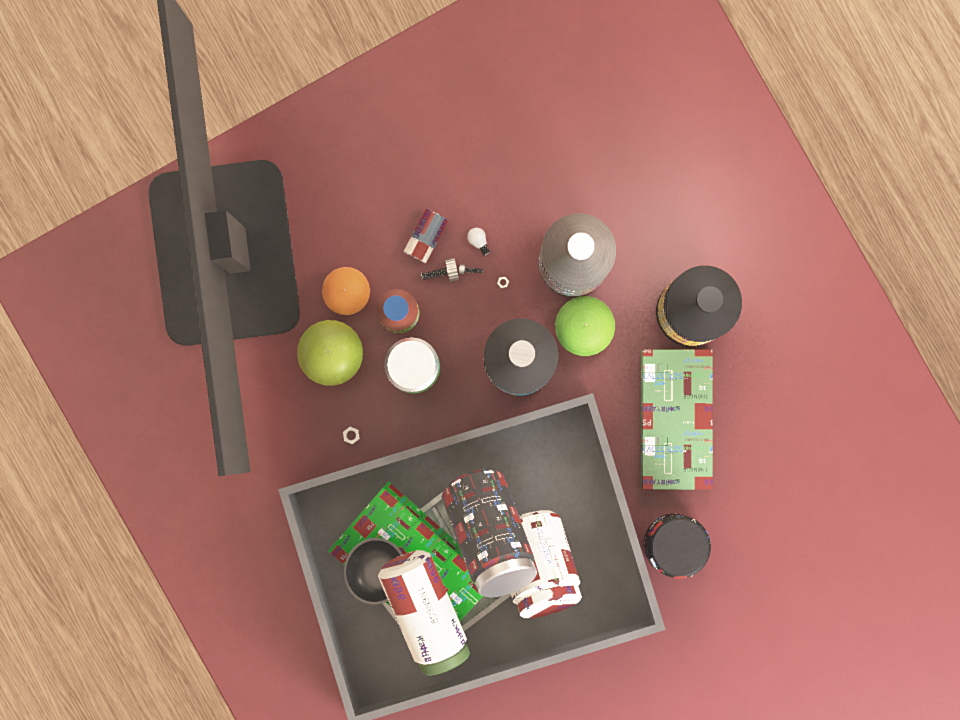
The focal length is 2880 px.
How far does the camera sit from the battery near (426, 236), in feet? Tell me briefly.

About 11.8 ft from the camera.

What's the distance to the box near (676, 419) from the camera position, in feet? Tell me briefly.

About 11.8 ft.

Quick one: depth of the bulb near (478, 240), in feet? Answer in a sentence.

The camera is 11.8 ft from the bulb near (478, 240).

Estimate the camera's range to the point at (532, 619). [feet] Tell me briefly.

Estimated at 11.8 ft.

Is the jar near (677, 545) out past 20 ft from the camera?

No.

